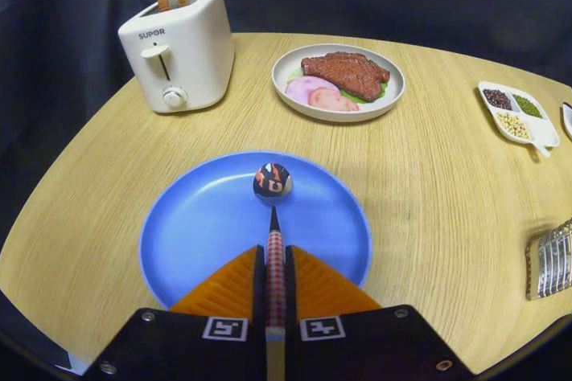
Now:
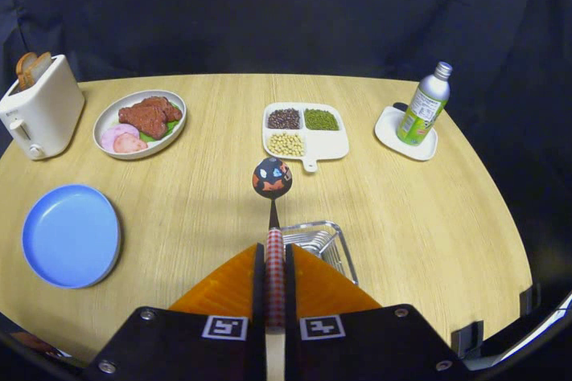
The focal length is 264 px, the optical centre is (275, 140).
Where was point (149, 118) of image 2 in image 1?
[354, 73]
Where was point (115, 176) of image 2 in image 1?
[317, 144]
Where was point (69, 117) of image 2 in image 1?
[225, 61]
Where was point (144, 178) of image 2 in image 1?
[367, 150]
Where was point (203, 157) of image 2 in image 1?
[437, 131]
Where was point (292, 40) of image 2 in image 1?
[468, 22]
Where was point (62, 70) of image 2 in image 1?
[219, 1]
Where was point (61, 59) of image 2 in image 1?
out of view
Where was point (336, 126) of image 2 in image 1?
[540, 115]
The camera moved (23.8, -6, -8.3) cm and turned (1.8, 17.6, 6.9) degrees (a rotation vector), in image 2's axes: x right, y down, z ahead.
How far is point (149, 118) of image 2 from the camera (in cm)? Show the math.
In image 1: (354, 73)
Lens distortion: too large to triangulate
Depth by eye ≈ 48.2 cm
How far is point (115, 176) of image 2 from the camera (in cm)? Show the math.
In image 1: (317, 144)
Lens distortion: too large to triangulate
Depth by eye ≈ 40.6 cm
